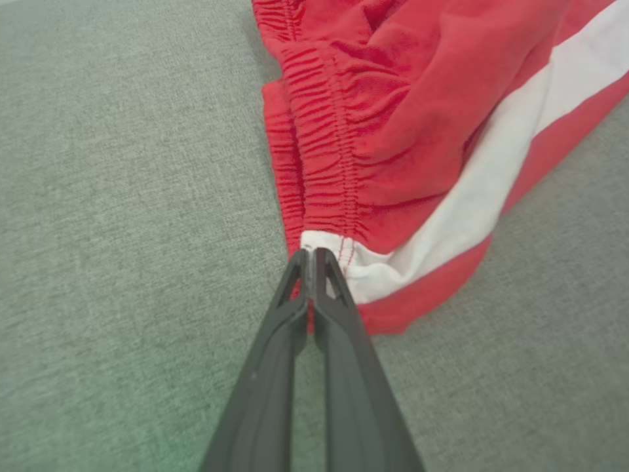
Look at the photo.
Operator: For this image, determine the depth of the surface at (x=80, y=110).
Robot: 14.6 cm.
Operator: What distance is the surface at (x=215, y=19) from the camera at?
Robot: 19.3 cm.
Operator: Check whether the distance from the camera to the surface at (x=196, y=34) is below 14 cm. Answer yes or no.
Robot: No.
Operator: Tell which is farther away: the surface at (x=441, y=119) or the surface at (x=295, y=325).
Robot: The surface at (x=441, y=119).
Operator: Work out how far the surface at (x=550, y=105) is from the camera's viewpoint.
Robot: 15.3 cm.
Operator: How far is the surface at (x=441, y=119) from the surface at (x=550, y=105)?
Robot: 8.0 cm.
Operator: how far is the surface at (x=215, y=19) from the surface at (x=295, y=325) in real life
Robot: 19.9 cm.
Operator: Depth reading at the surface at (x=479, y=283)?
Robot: 11.7 cm.
